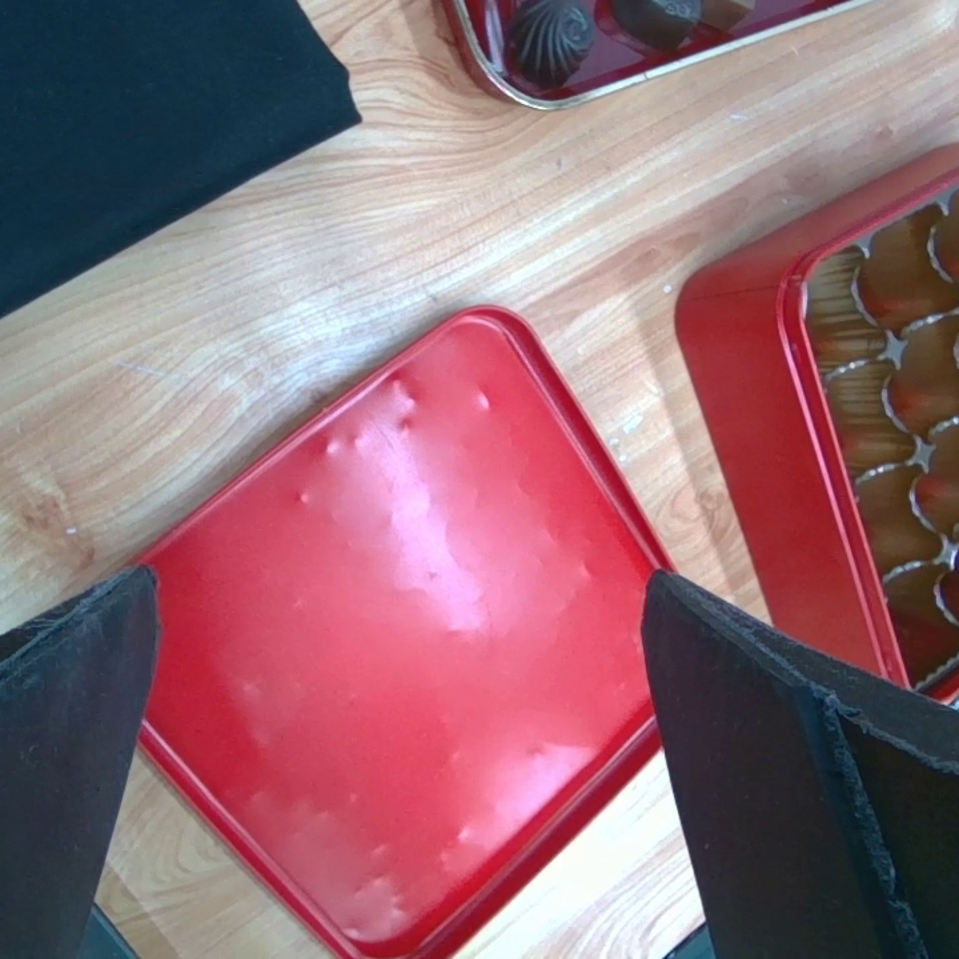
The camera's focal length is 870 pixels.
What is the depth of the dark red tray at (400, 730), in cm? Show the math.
True size: about 19.1 cm
Edges: (211, 822), (626, 489)
Apparent size = sqrt((626 - 211)^2 + (822 - 489)^2) = 532 px
Distance = focal length * true size / apparent size = 870 * 19.1 / 532 = 31.2 cm
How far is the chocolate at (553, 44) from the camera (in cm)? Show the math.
True size: about 2.7 cm
Edges: (510, 44), (592, 44)
Apparent size = 592 - 510 = 82 px
Distance = focal length * true size / apparent size = 870 * 2.7 / 82 = 28.6 cm
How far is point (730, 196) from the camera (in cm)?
34.1
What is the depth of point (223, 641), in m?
0.281
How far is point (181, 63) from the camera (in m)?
0.247
